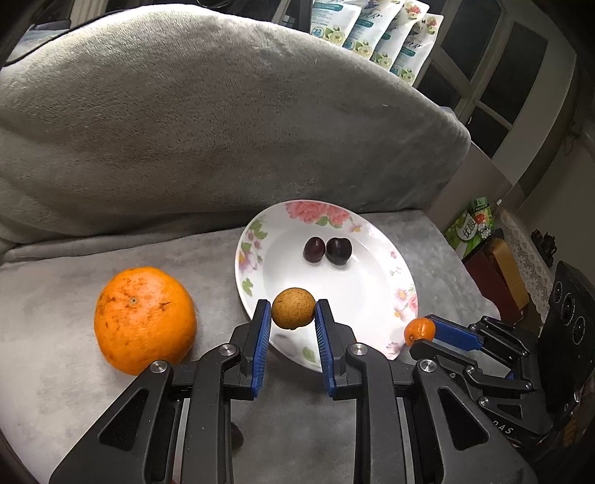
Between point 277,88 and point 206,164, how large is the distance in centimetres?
7.5

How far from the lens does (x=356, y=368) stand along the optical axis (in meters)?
0.07

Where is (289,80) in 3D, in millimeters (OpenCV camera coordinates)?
(-2, -116, 129)

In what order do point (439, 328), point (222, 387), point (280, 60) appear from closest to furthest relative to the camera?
point (222, 387)
point (280, 60)
point (439, 328)

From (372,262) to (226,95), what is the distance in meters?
0.21

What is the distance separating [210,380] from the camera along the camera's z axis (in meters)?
0.06

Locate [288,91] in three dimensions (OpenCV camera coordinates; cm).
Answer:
(-0.3, -11.1, 13.5)

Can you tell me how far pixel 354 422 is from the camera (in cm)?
14.0

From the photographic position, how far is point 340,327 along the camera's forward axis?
9.5 centimetres

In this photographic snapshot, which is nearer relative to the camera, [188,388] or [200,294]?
[188,388]

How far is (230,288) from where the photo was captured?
0.19m

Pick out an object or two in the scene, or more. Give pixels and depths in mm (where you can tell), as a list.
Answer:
- big orange [144, 319]: 102 mm
- grey blanket [74, 390]
- small brown round fruit [293, 308]: 120 mm
- mandarin [420, 331]: 141 mm
- flowered white plate [372, 297]: 219 mm

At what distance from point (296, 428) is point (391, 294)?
15.6 centimetres

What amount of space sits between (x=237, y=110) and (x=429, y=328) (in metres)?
0.21

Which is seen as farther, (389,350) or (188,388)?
(389,350)

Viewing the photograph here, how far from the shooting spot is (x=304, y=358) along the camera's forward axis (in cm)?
14.2

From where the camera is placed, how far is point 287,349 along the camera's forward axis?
0.14m

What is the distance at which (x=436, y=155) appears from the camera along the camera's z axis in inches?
11.07
